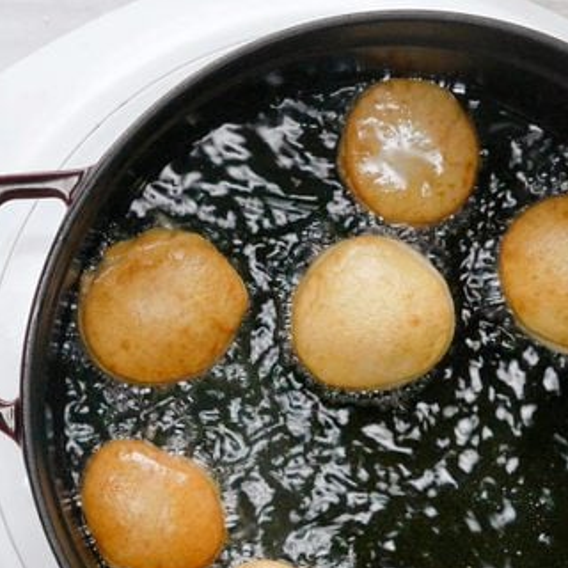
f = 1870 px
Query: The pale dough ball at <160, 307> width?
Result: 6.1 cm.
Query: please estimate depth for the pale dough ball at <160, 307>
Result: 67.1 cm.
